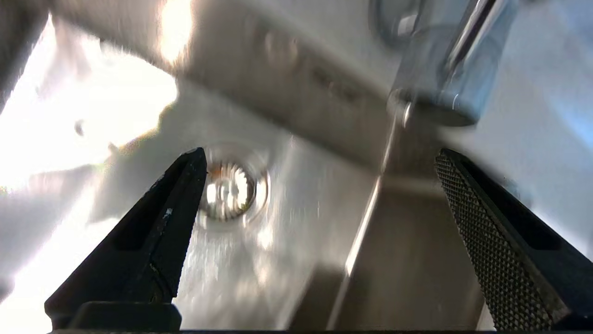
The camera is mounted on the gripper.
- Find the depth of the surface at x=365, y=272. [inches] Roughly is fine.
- Looks like 17 in.
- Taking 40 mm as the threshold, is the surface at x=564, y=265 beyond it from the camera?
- Yes.
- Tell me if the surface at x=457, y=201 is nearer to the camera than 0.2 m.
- Yes.
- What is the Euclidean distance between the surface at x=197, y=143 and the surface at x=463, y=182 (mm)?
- Around 316 mm, point to point.
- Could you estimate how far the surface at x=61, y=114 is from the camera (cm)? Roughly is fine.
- That's 30 cm.
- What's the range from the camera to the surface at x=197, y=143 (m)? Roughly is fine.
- 0.36 m.
